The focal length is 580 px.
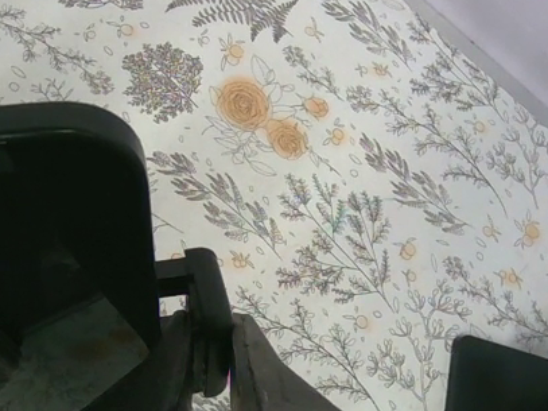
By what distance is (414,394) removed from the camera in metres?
0.402

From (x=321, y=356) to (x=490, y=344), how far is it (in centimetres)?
13.1

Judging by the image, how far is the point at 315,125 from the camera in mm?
447

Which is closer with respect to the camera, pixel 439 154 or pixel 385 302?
pixel 385 302

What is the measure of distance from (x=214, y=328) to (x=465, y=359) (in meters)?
0.338

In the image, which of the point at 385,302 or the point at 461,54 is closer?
the point at 385,302

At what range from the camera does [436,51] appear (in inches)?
20.18

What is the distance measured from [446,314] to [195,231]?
0.193m

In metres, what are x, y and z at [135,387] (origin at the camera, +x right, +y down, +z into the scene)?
(-0.023, 0.030, 0.091)

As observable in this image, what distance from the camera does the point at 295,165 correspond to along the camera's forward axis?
429 millimetres

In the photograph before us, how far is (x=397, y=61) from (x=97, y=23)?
239 millimetres

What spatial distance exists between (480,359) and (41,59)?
0.370 m

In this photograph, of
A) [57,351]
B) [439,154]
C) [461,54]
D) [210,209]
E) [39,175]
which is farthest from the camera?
[461,54]

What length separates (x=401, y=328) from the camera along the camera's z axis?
1.363 feet

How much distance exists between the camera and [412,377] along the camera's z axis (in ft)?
1.332

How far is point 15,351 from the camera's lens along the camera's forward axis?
11.1 cm

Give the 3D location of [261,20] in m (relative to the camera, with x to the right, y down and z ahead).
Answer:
(-0.011, -0.141, 0.462)

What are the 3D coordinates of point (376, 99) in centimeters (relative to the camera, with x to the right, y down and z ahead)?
(7.9, -8.2, 47.4)

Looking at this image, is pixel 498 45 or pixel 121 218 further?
pixel 498 45

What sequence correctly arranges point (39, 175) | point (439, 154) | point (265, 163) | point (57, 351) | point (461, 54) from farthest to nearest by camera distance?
point (461, 54), point (439, 154), point (265, 163), point (57, 351), point (39, 175)

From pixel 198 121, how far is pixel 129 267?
0.322 metres

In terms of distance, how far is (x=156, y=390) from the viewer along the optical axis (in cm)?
9.0

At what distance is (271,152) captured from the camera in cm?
42.6
